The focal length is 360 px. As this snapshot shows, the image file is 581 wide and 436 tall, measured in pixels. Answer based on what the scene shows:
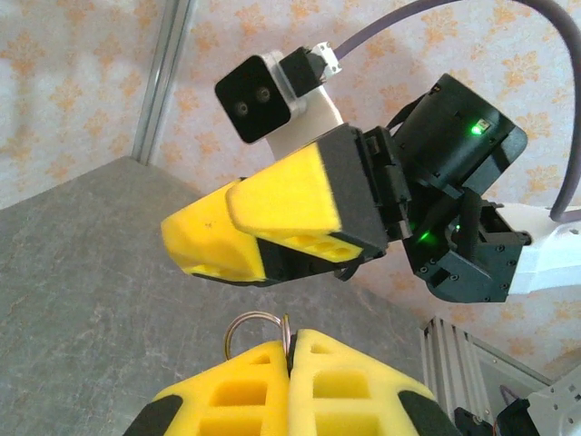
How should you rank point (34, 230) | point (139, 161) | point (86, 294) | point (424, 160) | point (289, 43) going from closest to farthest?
point (424, 160), point (86, 294), point (34, 230), point (289, 43), point (139, 161)

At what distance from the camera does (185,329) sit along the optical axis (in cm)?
48.5

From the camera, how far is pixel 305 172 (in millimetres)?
128

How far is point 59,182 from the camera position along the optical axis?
59.6cm

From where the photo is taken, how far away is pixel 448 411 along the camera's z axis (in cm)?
56.8

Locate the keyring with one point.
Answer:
(257, 323)

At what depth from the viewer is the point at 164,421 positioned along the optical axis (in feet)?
0.185

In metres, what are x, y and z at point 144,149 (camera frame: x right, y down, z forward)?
(-0.302, -0.148, 0.759)

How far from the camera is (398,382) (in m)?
0.066

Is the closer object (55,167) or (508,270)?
(508,270)

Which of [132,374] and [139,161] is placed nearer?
[132,374]

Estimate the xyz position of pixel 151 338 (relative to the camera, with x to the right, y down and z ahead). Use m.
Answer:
(-0.172, 0.152, 0.453)

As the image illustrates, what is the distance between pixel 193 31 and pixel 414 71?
0.399 m

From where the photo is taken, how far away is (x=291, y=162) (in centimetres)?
12.8

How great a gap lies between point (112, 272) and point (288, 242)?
451mm

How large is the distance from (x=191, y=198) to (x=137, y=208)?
0.394 feet

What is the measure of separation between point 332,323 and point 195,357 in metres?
0.252

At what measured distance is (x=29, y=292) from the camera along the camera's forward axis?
1.419 ft
